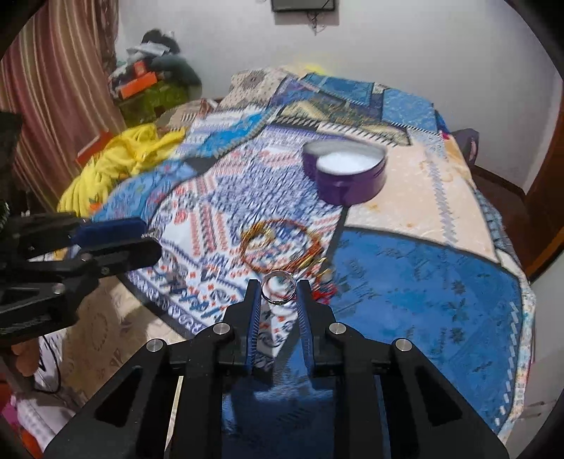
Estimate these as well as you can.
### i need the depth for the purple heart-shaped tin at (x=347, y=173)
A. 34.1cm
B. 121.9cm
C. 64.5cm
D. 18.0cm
D

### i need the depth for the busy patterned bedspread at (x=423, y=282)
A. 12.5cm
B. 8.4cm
A

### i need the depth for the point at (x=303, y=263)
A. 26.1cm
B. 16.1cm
B

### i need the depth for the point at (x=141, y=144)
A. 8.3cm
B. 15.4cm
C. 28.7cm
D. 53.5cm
D

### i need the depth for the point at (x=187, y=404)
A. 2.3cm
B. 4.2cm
B

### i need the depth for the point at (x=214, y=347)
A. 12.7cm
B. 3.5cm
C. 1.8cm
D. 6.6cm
D

